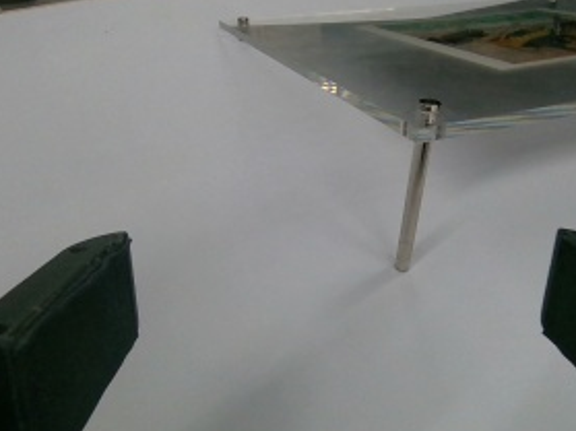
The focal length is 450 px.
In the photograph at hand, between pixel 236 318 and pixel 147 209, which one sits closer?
pixel 236 318

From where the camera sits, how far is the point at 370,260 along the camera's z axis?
0.620 ft

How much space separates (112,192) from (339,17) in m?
0.26

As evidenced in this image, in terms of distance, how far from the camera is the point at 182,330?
16.0cm

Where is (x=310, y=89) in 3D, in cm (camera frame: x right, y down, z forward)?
(1.5, -8.0, 28.6)

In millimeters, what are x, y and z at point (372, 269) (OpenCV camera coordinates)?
(35, 22, 185)

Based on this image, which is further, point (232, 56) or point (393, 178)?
point (232, 56)

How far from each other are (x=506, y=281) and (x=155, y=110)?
0.664ft

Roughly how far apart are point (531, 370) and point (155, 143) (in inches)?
7.78

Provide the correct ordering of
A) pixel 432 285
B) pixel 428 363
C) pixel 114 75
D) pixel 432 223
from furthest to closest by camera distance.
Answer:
pixel 114 75, pixel 432 223, pixel 432 285, pixel 428 363

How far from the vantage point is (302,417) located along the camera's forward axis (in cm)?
14.0

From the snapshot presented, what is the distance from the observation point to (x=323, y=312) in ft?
0.55

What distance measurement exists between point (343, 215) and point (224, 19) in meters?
0.23

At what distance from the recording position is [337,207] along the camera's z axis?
0.21 metres

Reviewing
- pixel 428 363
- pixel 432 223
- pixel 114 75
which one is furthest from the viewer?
pixel 114 75

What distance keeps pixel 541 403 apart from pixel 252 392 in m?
0.10

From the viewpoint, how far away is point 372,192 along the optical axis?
0.22m

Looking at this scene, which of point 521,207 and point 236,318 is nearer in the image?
point 236,318

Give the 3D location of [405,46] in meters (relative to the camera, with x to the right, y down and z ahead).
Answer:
(0.067, -0.096, 0.254)

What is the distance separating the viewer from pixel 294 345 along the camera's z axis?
158 mm

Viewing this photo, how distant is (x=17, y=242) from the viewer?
7.21 inches

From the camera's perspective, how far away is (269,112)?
264 mm

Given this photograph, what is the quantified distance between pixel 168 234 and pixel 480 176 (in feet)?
0.53
